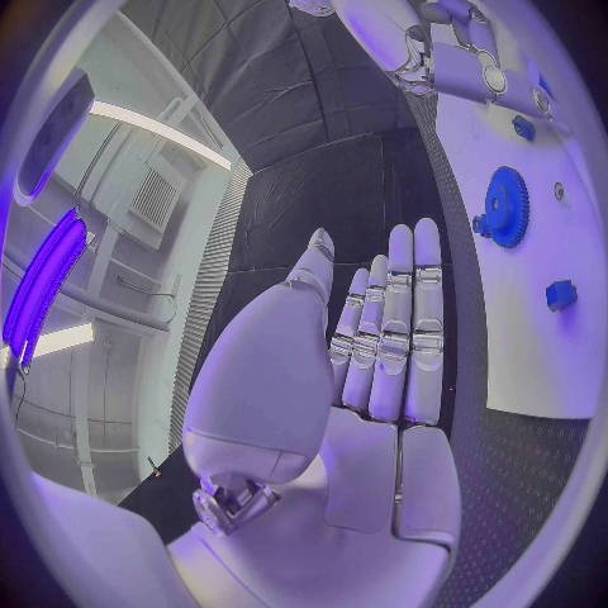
Of the point at 303,224 and the point at 267,143, the one nearer the lens is the point at 303,224.
In the comparison between the point at 261,202 and the point at 305,115, the closer to the camera is the point at 305,115.
The front-to-back separation from the point at 281,276 back to the point at 180,364 is 0.327 metres.
In this image, the depth of the point at 381,137 is roughly 0.824 metres.
The vector from the point at 281,276 to the point at 180,364 has a length of 1.153 metres.
